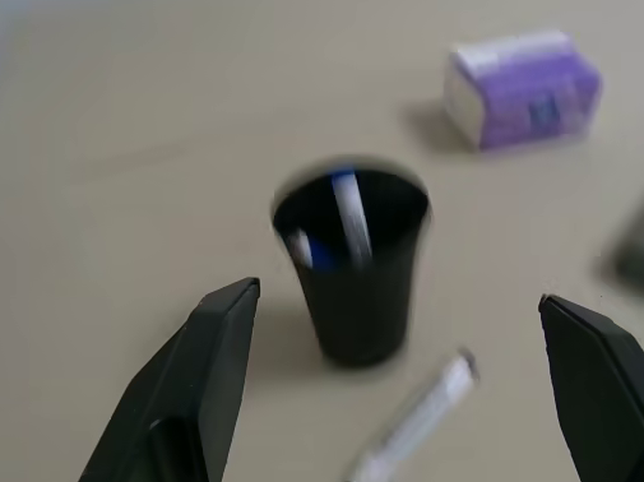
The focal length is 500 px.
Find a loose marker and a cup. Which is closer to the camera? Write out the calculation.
Loose marker: at (412, 423), depth ≈ 31.7 cm
Cup: at (356, 270), depth ≈ 24.7 cm
Depths: 24.7 < 31.7
Answer: cup
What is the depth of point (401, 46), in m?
0.681
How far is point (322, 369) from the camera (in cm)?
34.9
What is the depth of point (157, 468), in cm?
7.9
